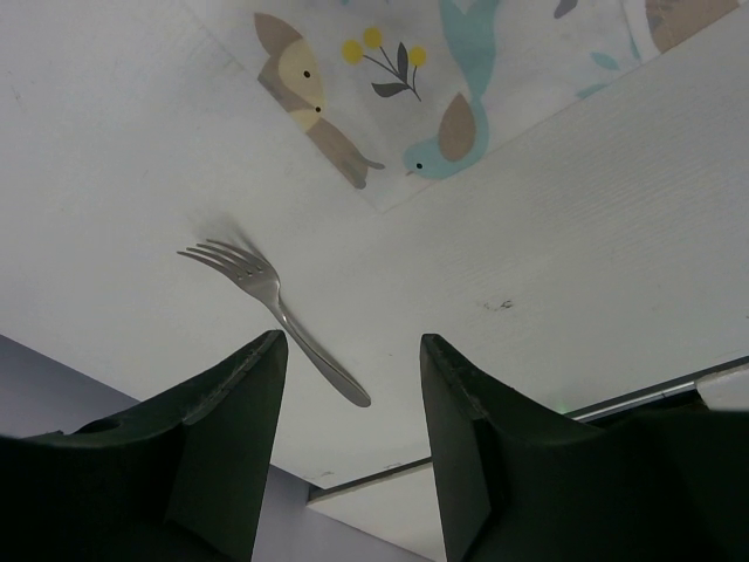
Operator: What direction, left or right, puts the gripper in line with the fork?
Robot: left
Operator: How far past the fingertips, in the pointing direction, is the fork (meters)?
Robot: 0.088
